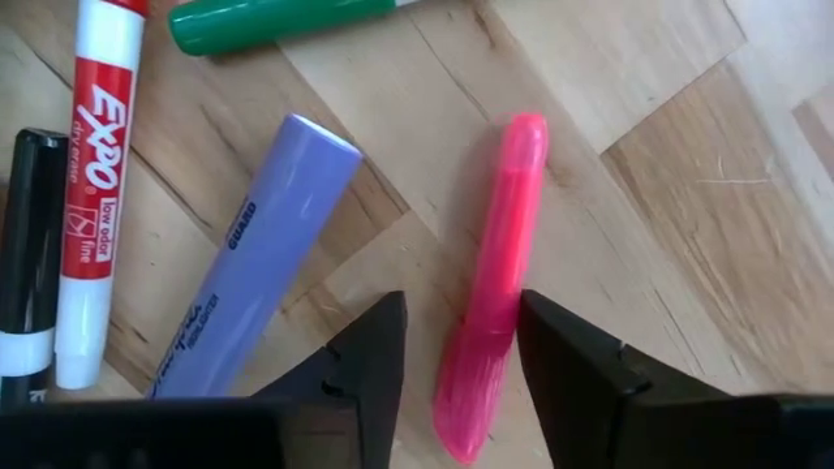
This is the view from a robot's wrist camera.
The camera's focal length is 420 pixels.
Query: For someone facing the camera, would it be right to tell them the red-and-white Expo marker seen at <95, 170> is on their right compared to the pink marker seen at <502, 248>?
a) yes
b) no
Result: a
Query: Turn the picture a quarter turn counterclockwise: would the red-and-white Expo marker seen at <95, 170> be above or below the pink marker seen at <502, 248>?
a) above
b) below
Result: b
